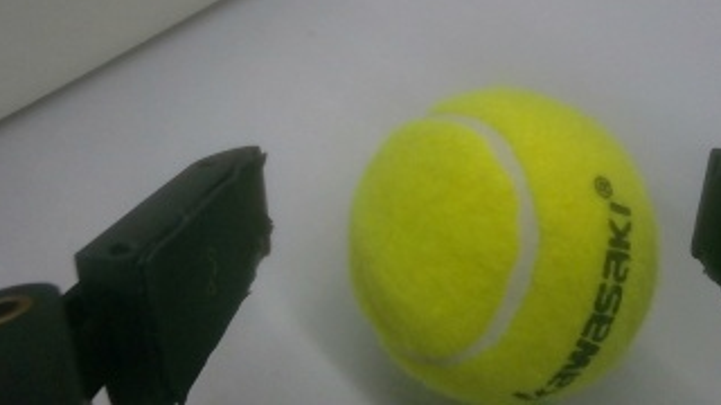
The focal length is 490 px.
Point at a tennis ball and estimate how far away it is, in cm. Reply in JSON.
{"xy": [503, 237], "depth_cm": 8.2}
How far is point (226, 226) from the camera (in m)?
0.07
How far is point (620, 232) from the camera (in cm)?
8.5
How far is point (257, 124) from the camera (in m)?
0.17
